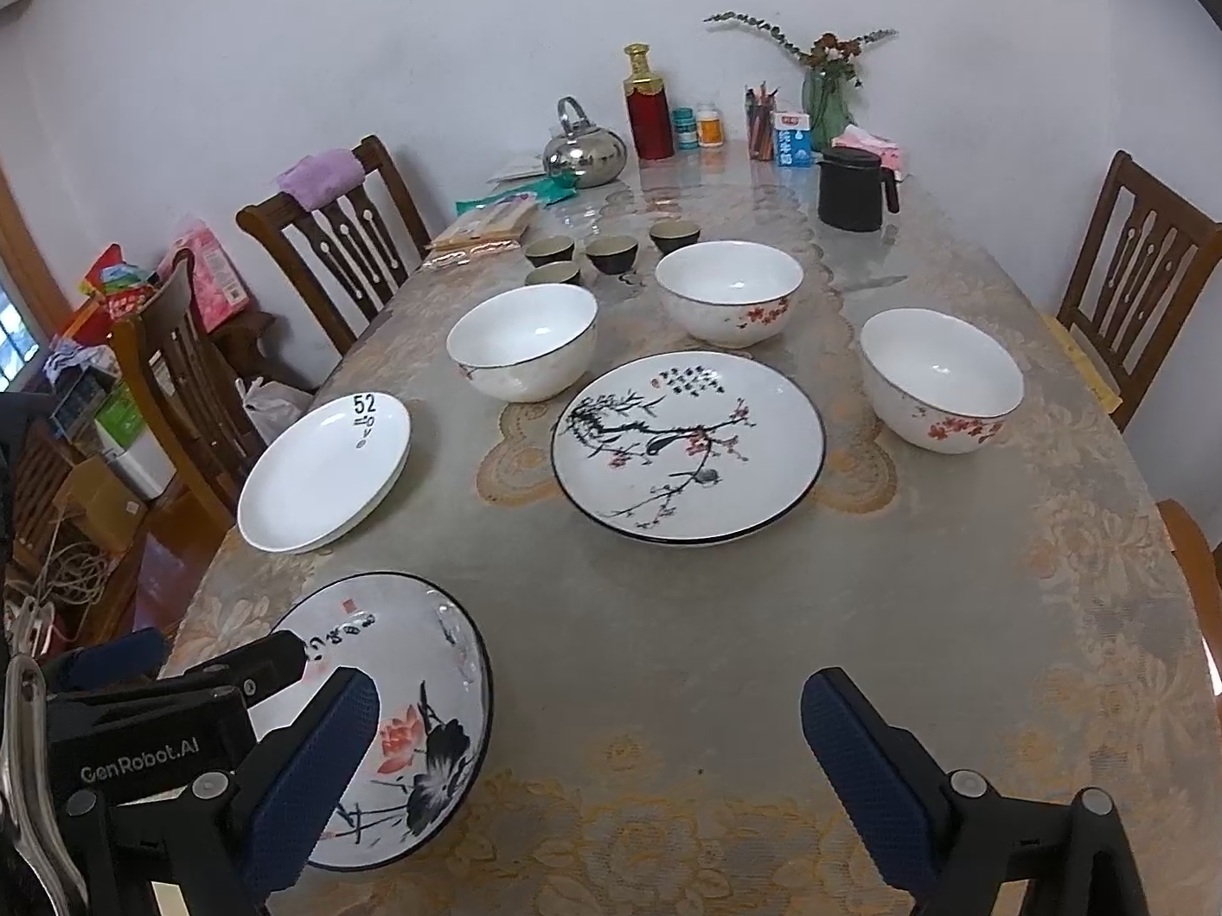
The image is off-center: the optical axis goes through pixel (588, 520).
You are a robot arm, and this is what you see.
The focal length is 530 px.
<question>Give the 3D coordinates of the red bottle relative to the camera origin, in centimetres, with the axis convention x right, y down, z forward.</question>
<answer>[11.1, -77.6, 80.7]</answer>
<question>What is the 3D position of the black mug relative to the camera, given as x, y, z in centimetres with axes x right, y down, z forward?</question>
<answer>[33.2, -42.7, 50.7]</answer>
